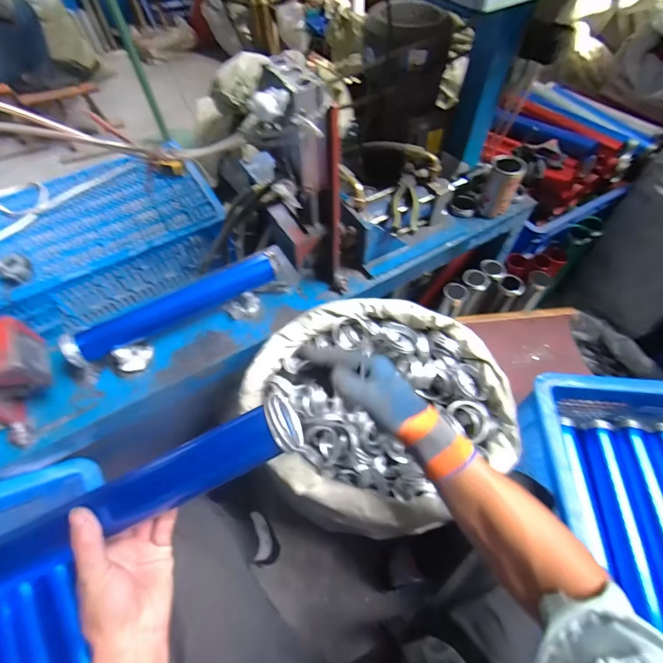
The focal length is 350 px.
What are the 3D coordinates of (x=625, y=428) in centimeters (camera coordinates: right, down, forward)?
(53.3, 17.5, 62.9)

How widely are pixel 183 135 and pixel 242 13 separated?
936 millimetres

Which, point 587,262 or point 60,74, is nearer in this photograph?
point 587,262

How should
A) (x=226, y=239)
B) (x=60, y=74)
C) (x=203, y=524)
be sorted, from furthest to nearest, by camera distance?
(x=60, y=74), (x=226, y=239), (x=203, y=524)

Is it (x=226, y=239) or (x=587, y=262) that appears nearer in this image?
(x=226, y=239)

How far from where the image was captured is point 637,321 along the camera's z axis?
96.3 centimetres

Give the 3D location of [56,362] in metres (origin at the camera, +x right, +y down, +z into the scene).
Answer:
(-0.445, 0.050, 0.561)

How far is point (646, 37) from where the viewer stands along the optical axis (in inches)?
38.94

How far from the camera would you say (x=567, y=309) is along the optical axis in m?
0.836

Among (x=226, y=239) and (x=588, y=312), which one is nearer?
(x=226, y=239)

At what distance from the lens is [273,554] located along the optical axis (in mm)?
819

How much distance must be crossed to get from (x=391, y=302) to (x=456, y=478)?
307 mm

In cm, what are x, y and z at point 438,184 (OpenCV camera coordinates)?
(21.5, -29.5, 69.8)

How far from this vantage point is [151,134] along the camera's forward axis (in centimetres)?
196.9

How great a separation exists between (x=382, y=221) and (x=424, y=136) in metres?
0.250

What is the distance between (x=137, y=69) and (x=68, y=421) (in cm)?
164.7

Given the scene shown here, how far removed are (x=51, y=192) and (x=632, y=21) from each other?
6.177 feet

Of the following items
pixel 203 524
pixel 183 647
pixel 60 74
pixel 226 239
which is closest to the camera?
pixel 183 647

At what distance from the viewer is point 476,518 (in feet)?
1.133

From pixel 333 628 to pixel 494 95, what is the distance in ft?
3.955

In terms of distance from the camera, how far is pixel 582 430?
65.1cm

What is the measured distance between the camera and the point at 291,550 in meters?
0.864

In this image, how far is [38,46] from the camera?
70.65 inches
